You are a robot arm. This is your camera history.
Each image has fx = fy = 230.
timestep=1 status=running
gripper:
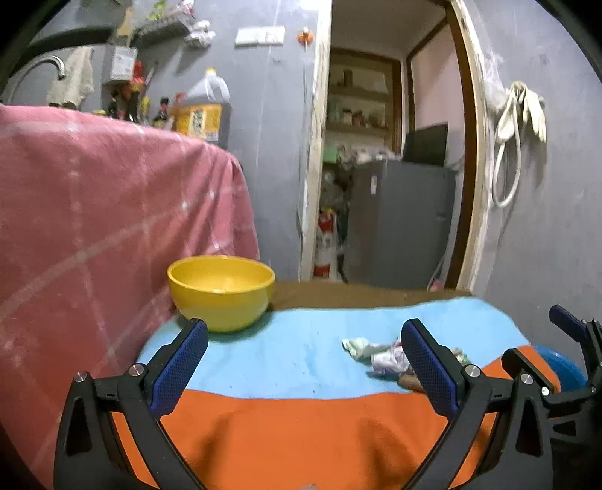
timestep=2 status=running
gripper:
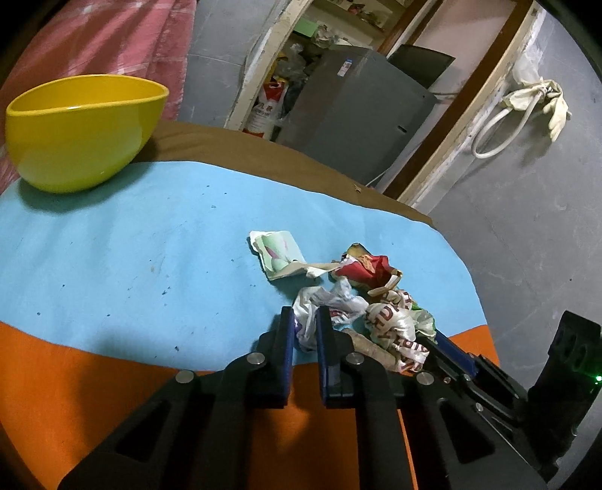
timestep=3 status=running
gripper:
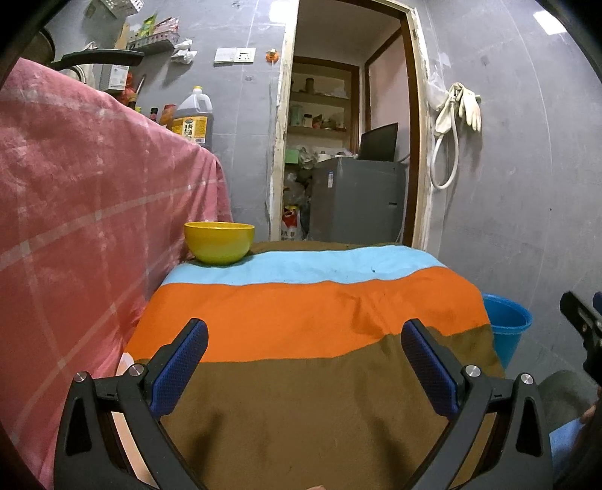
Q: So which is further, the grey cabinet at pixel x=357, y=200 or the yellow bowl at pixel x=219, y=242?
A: That would be the grey cabinet.
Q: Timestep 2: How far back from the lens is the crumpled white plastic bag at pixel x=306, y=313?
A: 12.5cm, roughly.
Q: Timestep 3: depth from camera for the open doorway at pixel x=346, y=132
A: Its depth is about 209.0cm.
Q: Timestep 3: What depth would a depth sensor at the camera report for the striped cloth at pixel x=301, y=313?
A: Around 25.3cm.
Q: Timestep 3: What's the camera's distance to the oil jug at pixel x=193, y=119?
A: Looks like 56.4cm.
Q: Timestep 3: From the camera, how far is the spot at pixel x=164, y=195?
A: Depth: 32.2cm.
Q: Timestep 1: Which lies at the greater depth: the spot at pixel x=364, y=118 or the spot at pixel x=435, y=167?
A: It's the spot at pixel x=364, y=118.
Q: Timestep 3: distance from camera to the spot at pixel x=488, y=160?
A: The spot at pixel x=488, y=160 sits about 68.5cm away.
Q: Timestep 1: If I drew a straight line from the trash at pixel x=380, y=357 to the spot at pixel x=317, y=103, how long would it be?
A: My estimate is 73.2cm.
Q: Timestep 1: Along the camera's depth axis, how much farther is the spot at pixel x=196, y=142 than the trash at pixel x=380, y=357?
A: 13.3cm farther.
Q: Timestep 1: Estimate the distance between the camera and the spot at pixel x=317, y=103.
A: Roughly 63.5cm.
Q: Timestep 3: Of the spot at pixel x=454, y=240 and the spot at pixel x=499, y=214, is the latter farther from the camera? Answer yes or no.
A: no
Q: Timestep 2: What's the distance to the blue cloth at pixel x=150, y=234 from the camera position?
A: Approximately 11.1cm.
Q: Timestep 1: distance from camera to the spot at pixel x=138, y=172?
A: The spot at pixel x=138, y=172 sits about 18.9cm away.
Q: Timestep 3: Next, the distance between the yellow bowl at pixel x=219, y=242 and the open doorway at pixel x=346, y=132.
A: I'd say 218.6cm.
